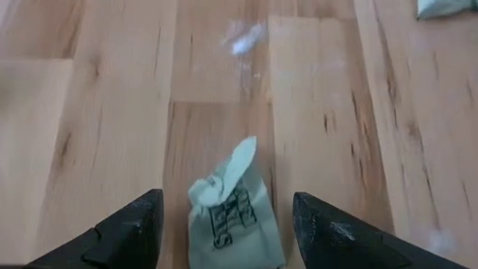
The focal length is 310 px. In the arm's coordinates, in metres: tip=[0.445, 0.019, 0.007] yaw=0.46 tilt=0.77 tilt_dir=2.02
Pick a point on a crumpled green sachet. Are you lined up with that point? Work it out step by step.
Crumpled green sachet: pixel (231, 223)
Where the gripper would land if lowered straight down: (233, 208)
Error right in the image ~ 0.000 m
Error up in the image ~ -0.005 m
Image right, in the arm's axes = (cos(yaw), sin(yaw)) = (cos(0.46), sin(0.46)) = (0.896, 0.444)
Image up, in the arm's axes = (-sin(yaw), cos(yaw)) = (-0.444, 0.896)
Move = error right * image right + error up * image up = 0.000 * (0.896, 0.444) + (-0.005) * (-0.444, 0.896) = (0.002, -0.004) m
Goal = tip + move = (0.445, 0.019) + (0.002, -0.004) = (0.447, 0.015) m
Distance to move = sqrt(0.002**2 + (-0.004)**2) = 0.004 m
Lined up (within 0.02 m)? 0.004 < 0.02, so yes
